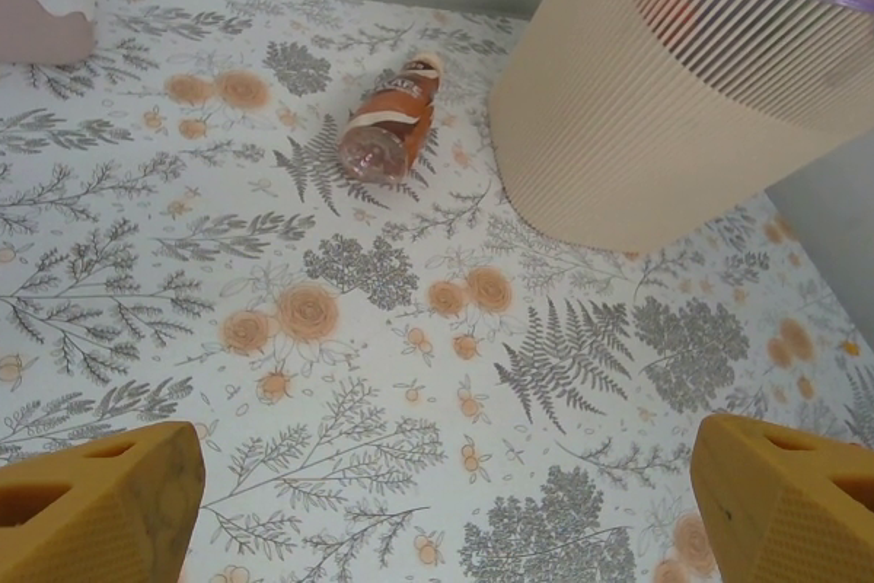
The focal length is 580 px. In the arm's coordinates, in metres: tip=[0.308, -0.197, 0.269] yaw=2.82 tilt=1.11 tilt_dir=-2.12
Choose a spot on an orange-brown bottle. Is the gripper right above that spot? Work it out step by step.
Orange-brown bottle: at (385, 134)
Spot straight below the gripper: (236, 575)
Error right in the image: about 0.044 m
Error up in the image: about 0.271 m
Image right, in the arm's axes = (cos(yaw), sin(yaw)) = (cos(2.82), sin(2.82)) = (-0.949, 0.316)
Image up, in the arm's axes = (-sin(yaw), cos(yaw)) = (-0.316, -0.949)
Move = error right * image right + error up * image up = 0.044 * (-0.949, 0.316) + 0.271 * (-0.316, -0.949) = (-0.127, -0.243) m
Goal = tip + move = (0.308, -0.197) + (-0.127, -0.243) = (0.181, -0.440) m
Length of the move = sqrt((-0.127)^2 + (-0.243)^2) = 0.274 m
Lined up (within 0.02 m)? 0.274 >= 0.02, so no
